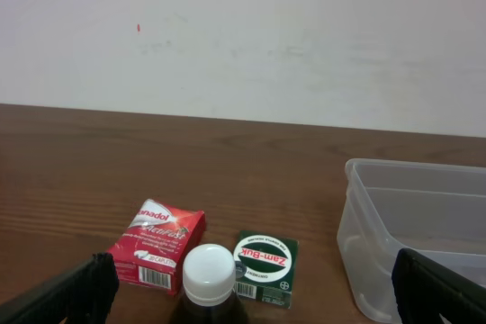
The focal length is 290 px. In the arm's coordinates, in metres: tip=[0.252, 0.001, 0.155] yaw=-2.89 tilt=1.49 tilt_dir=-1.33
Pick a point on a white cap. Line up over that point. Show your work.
White cap: pixel (208, 262)
Going straight down, the gripper lands: below the image
Gap right in the image: about -0.016 m
Gap up in the image: about 0.051 m
Image right, in the arm's axes = (cos(yaw), sin(yaw)) = (cos(-2.89), sin(-2.89)) = (-0.969, -0.249)
Image up, in the arm's axes = (-sin(yaw), cos(yaw)) = (0.249, -0.969)
Move = gap right * image right + gap up * image up = -0.016 * (-0.969, -0.249) + 0.051 * (0.249, -0.969) = (0.028, -0.045) m
Target = tip + move = (0.252, 0.001) + (0.028, -0.045) = (0.280, -0.044) m
Length of the move = sqrt(0.028^2 + (-0.045)^2) = 0.053 m
Lined up before moving (within 0.02 m)? 0.053 >= 0.02, so no
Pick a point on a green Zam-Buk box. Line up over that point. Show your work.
Green Zam-Buk box: pixel (265, 252)
Going straight down, the gripper lands: below the image
Gap right in the image: about 0.031 m
Gap up in the image: about 0.137 m
Image right, in the arm's axes = (cos(yaw), sin(yaw)) = (cos(-2.89), sin(-2.89)) = (-0.969, -0.249)
Image up, in the arm's axes = (-sin(yaw), cos(yaw)) = (0.249, -0.969)
Move = gap right * image right + gap up * image up = 0.031 * (-0.969, -0.249) + 0.137 * (0.249, -0.969) = (0.004, -0.140) m
Target = tip + move = (0.252, 0.001) + (0.004, -0.140) = (0.256, -0.139) m
Length of the move = sqrt(0.004^2 + (-0.140)^2) = 0.140 m
Lined up before moving (within 0.02 m)? 0.140 >= 0.02, so no
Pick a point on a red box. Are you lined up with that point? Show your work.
Red box: pixel (166, 229)
Going straight down, the gripper lands: below the image
Gap right in the image: about -0.068 m
Gap up in the image: about 0.151 m
Image right, in the arm's axes = (cos(yaw), sin(yaw)) = (cos(-2.89), sin(-2.89)) = (-0.969, -0.249)
Image up, in the arm's axes = (-sin(yaw), cos(yaw)) = (0.249, -0.969)
Move = gap right * image right + gap up * image up = -0.068 * (-0.969, -0.249) + 0.151 * (0.249, -0.969) = (0.103, -0.129) m
Target = tip + move = (0.252, 0.001) + (0.103, -0.129) = (0.355, -0.128) m
Length of the move = sqrt(0.103^2 + (-0.129)^2) = 0.165 m
Lined up (within 0.02 m)? 0.165 >= 0.02, so no
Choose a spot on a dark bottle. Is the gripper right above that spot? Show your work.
Dark bottle: pixel (208, 304)
Going straight down, the gripper lands: below the image
Gap right in the image: about -0.014 m
Gap up in the image: about 0.037 m
Image right, in the arm's axes = (cos(yaw), sin(yaw)) = (cos(-2.89), sin(-2.89)) = (-0.969, -0.249)
Image up, in the arm's axes = (-sin(yaw), cos(yaw)) = (0.249, -0.969)
Move = gap right * image right + gap up * image up = -0.014 * (-0.969, -0.249) + 0.037 * (0.249, -0.969) = (0.023, -0.032) m
Target = tip + move = (0.252, 0.001) + (0.023, -0.032) = (0.275, -0.031) m
Length of the move = sqrt(0.023^2 + (-0.032)^2) = 0.039 m
Lined up (within 0.02 m)? 0.039 >= 0.02, so no
